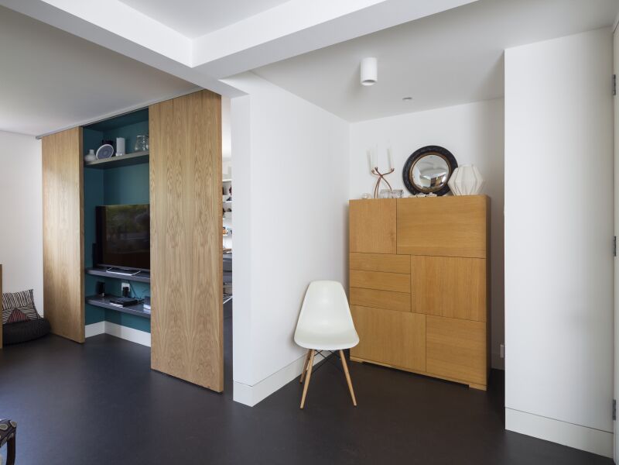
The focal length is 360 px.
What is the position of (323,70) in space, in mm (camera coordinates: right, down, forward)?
(96, -1115, 2480)

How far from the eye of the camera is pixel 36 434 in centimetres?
233

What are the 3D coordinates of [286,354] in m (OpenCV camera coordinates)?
(-0.18, 1.00, 2.98)

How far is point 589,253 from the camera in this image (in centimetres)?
196

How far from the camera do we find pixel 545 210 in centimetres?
206

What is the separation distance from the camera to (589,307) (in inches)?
77.3

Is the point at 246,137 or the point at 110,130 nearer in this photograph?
the point at 246,137

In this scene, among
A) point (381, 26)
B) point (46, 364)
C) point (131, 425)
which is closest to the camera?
point (381, 26)

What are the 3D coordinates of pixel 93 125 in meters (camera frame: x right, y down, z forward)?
(-2.36, -1.17, 4.05)

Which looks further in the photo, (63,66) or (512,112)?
(63,66)

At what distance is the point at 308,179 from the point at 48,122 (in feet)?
9.91

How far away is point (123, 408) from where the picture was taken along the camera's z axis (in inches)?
104

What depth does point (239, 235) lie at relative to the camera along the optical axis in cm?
268

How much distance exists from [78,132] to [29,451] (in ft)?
10.3

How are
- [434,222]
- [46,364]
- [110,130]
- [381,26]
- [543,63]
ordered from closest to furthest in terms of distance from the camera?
[381,26]
[543,63]
[434,222]
[46,364]
[110,130]

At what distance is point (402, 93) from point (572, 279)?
5.98ft

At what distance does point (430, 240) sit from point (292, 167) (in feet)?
4.23

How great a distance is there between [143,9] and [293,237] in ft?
5.85

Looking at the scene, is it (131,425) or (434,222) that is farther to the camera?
(434,222)

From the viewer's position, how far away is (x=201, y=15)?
6.23 feet

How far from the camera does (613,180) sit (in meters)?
1.88

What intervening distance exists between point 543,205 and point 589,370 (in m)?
0.96

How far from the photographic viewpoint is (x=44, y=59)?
2.45 meters
